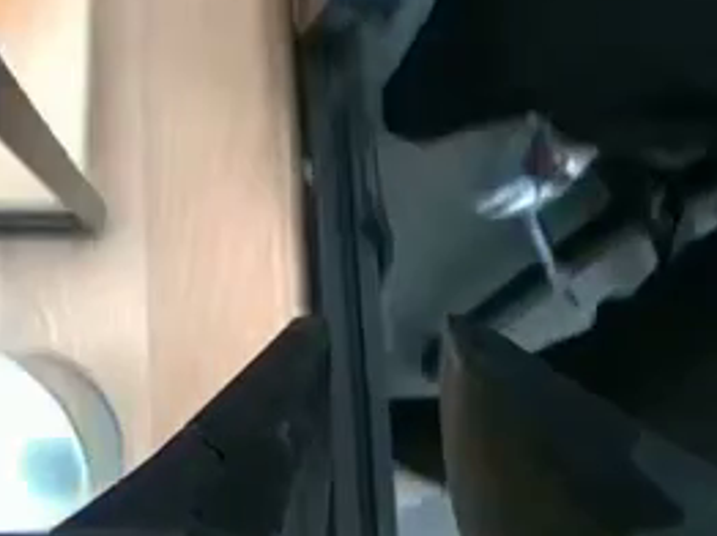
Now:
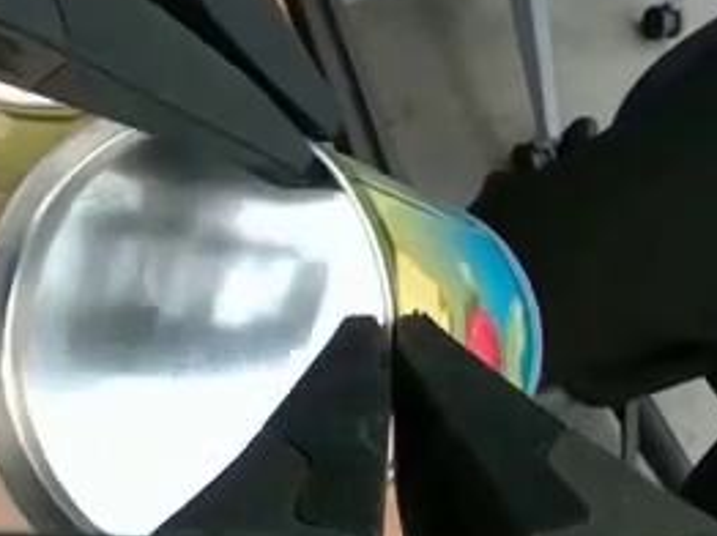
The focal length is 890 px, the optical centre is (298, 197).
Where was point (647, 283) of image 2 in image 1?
[666, 16]
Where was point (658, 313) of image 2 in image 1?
[671, 53]
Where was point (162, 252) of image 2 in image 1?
out of view
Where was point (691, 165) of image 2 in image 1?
out of view
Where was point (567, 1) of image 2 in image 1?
out of view
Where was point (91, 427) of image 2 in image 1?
out of view
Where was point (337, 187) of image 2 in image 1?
out of view
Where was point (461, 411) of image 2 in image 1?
on the gripper
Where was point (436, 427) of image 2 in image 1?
on the gripper
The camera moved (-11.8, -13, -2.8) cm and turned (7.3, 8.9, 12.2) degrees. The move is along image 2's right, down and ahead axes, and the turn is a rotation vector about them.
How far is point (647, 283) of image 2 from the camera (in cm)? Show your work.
In image 1: (666, 16)
Lens distortion: small
Without the rotation = (666, 16) rotated by (-7.3, -8.9, -12.2) degrees = (477, 82)
Shift in y = 82 - 283 = -201 px
Pixels from centre = 82 - 197 = -115 px
Depth = (focal length * move down - pixels from centre * move ahead) / shift = (890 * (-13) - (-115) * (-2.8)) / (-201) = (-11570 - 322) / (-201) = -11892 / (-201) = 59.2 cm
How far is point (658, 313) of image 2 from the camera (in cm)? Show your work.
In image 1: (671, 53)
Lens distortion: small
Without the rotation = (671, 53) rotated by (-7.3, -8.9, -12.2) degrees = (489, 115)
Shift in y = 115 - 313 = -198 px
Pixels from centre = 115 - 197 = -82 px
Depth = (focal length * move down - pixels from centre * move ahead) / shift = (890 * (-13) - (-82) * (-2.8)) / (-198) = (-11570 - 229.6) / (-198) = -11799.6 / (-198) = 59.6 cm
